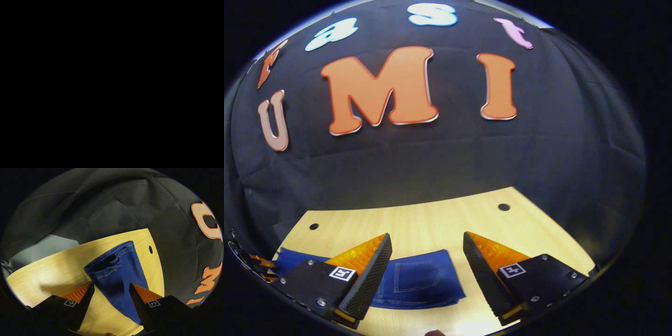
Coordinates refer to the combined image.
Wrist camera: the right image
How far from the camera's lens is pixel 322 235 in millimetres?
334

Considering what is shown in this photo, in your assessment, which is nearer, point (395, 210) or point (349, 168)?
point (349, 168)

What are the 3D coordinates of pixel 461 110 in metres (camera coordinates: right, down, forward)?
(0.046, -0.185, 0.396)

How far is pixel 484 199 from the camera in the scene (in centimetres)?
58.4

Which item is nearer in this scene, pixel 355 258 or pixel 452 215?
pixel 355 258

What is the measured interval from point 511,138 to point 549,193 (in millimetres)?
433

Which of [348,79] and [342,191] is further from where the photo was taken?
[342,191]

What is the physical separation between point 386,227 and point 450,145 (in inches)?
14.33

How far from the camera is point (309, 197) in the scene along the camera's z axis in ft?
1.348

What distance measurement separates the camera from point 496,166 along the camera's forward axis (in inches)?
21.61

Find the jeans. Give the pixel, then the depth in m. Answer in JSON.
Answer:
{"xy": [417, 280], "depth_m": 0.236}

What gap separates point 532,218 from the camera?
43.9cm

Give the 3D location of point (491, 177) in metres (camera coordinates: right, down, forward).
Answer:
(0.174, 0.044, 0.578)

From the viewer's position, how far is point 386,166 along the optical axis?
1.411 feet

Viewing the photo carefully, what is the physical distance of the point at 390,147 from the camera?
0.400 metres

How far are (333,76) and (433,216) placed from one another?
59.4 centimetres

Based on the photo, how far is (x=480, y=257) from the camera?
94 mm

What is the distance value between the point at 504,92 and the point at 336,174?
62.9 centimetres
